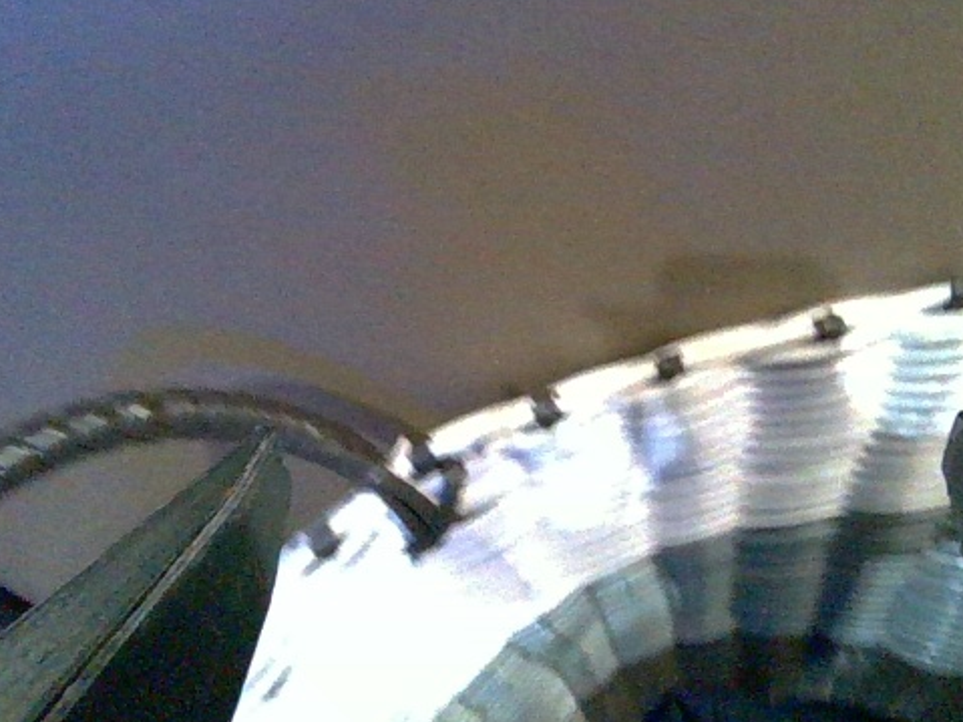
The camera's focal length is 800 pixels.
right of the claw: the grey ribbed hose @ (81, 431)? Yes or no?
no
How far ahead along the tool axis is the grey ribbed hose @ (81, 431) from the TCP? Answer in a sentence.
Moving straight along its axis, the tool tip reaches the level of the grey ribbed hose @ (81, 431) after 5.2 centimeters.
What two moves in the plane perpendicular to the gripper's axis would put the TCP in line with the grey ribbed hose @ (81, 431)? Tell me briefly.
Shift 10.3 centimeters to the left and 4.6 centimeters down.
